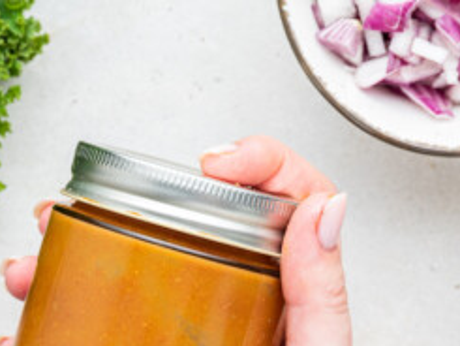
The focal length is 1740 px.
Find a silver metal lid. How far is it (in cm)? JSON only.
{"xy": [179, 198], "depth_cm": 52.6}
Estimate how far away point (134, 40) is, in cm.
70.0
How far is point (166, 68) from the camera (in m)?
0.699
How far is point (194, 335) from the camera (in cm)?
52.3
